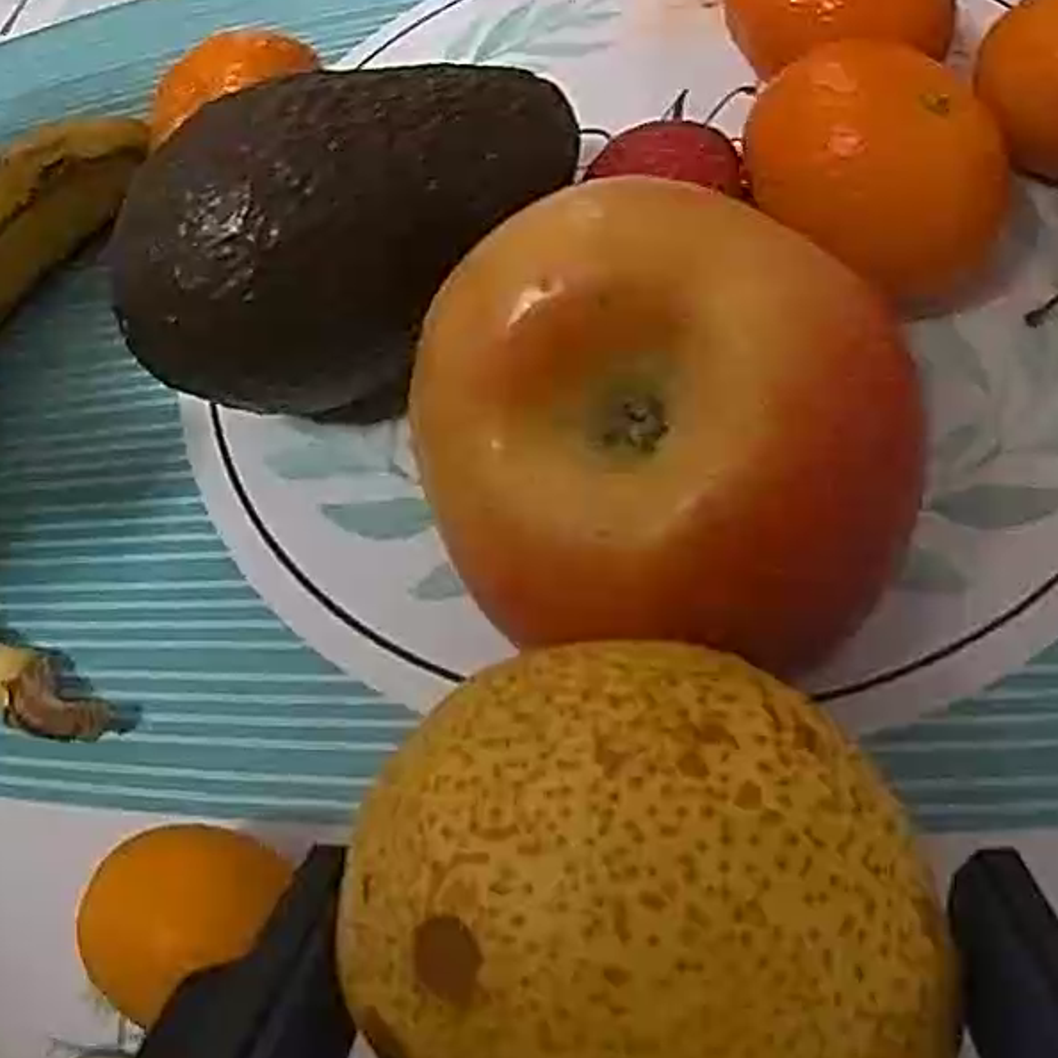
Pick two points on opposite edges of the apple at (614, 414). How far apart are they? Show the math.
Actual size ≈ 6.3 cm
Opposite edges: (410, 392), (923, 448)
Size in the image = √((923 - 410)² + (448 - 392)²) = 516 px
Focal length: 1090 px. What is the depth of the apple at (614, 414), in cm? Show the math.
Distance from the camera = focal length · actual size / size in the image = 1090 · 6.3 / 516 = 13.3 cm
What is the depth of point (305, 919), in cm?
9.8
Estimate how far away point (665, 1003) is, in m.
0.079
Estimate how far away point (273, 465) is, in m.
0.187
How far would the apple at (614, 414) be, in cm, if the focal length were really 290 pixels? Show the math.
Distance from the camera = focal length · actual size / size in the image = 290 · 6.3 / 516 = 3.5 cm
